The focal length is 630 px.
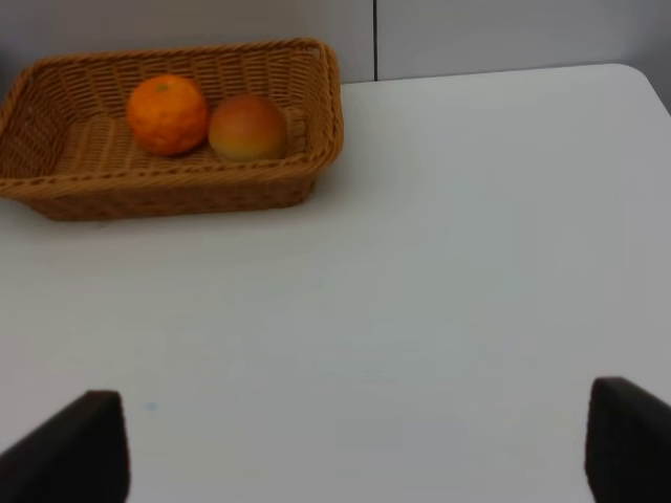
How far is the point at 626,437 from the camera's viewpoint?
0.341 feet

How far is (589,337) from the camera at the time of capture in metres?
0.442

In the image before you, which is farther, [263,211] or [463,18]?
[463,18]

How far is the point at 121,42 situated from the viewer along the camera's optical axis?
25.01 inches

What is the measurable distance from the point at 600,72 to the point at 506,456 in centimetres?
45.0

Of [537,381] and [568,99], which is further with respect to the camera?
[568,99]

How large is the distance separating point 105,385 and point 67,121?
0.310m

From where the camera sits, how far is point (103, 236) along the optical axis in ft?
1.801

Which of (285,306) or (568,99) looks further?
(568,99)

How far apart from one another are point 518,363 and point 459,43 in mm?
364

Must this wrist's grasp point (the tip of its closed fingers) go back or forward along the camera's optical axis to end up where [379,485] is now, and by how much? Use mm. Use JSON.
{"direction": "forward", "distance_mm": 262}

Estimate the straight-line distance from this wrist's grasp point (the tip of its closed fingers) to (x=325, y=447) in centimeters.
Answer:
29.5

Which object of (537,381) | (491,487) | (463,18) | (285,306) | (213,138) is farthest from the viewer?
(463,18)

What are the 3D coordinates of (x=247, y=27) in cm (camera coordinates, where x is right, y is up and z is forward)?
(-8.5, 22.5, 62.8)

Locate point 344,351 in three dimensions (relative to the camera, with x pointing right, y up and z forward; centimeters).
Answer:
(0.7, -6.8, 44.9)

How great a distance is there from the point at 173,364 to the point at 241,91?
0.302 m

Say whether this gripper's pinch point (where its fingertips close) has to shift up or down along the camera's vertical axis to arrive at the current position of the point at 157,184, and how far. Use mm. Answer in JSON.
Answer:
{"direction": "up", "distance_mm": 85}

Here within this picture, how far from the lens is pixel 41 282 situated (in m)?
0.516

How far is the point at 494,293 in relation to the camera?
47.5 centimetres

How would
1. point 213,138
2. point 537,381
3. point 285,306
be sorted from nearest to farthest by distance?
point 537,381 < point 285,306 < point 213,138

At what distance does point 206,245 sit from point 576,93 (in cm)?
39.9

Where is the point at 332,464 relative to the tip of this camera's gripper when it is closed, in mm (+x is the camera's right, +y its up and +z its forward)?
(-5, -98, 273)

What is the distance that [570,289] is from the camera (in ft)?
1.548

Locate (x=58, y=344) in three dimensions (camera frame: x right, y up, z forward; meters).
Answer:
(-0.204, -0.065, 0.472)

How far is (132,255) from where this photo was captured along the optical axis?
53.0 cm

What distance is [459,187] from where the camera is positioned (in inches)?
22.00

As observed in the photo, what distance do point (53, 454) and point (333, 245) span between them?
43.1 cm
